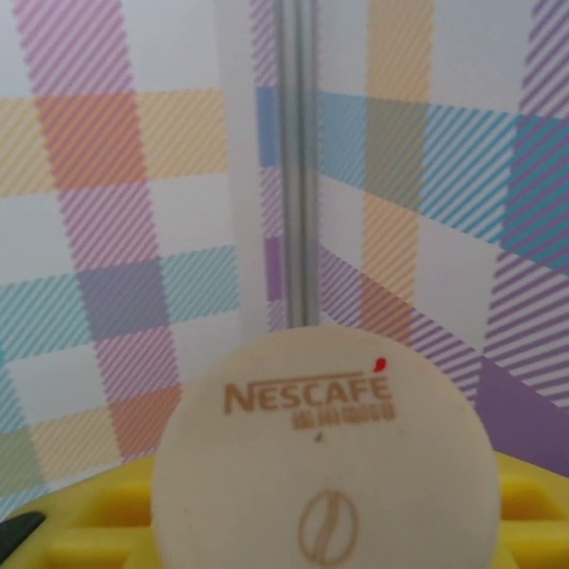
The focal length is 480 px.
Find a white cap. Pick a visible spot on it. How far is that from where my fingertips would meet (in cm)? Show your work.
Where the fingertips would meet: at (317, 458), depth: about 9.3 cm
White cap: at (324, 447), depth: about 5.8 cm
Ahead = object depth - fingertip depth = 5.8 - 9.3 = -3.5 cm
Right of the fingertips: about 0.0 cm
Down from the fingertips: about -1.4 cm
Straight-line distance = sqrt(ahead^2 + right^2 + down^2) = sqrt((-3.5)^2 + 0.0^2 + (-1.4)^2) = 3.8 cm
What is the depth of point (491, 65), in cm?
30.2
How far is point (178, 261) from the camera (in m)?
0.55
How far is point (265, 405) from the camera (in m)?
0.06
